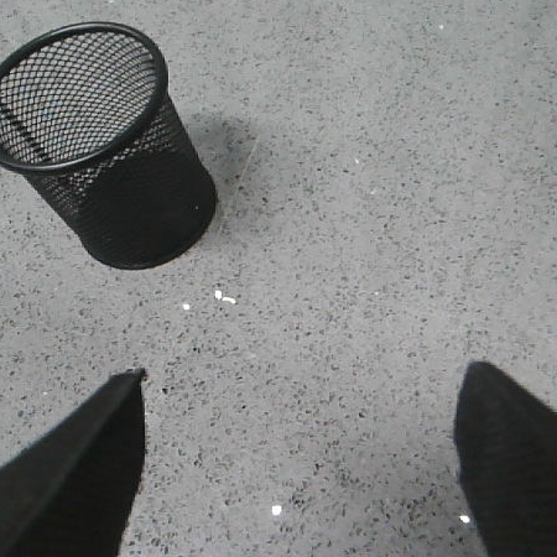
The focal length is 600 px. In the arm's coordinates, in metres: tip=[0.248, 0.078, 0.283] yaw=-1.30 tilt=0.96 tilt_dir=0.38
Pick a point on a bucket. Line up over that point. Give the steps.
Bucket: pixel (103, 149)
Spot straight below the gripper: (374, 542)
Offset right in the picture ≈ -0.092 m
Offset up in the picture ≈ 0.139 m
Picture right, in the arm's axes = (cos(yaw), sin(yaw)) = (cos(-1.30), sin(-1.30)) = (0.267, -0.964)
Picture up, in the arm's axes = (-sin(yaw), cos(yaw)) = (0.964, 0.267)
Move = offset right · picture right + offset up · picture up = -0.092 · (0.267, -0.964) + 0.139 · (0.964, 0.267) = (0.109, 0.126) m
Goal = tip + move = (0.248, 0.078) + (0.109, 0.126) = (0.357, 0.204) m
Distance to move = √(0.109² + 0.126²) = 0.167 m
Already lined up (within 0.02 m)? 0.167 ≥ 0.02, so no
